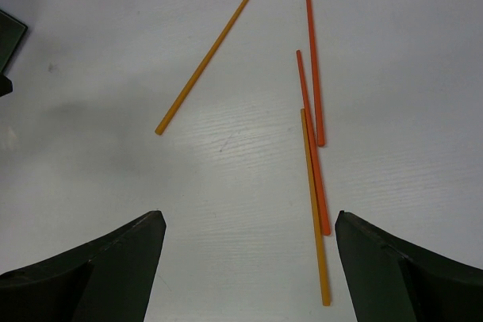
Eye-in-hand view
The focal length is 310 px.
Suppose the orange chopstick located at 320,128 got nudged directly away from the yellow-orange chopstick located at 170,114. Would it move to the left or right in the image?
right
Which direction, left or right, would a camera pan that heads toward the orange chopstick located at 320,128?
right
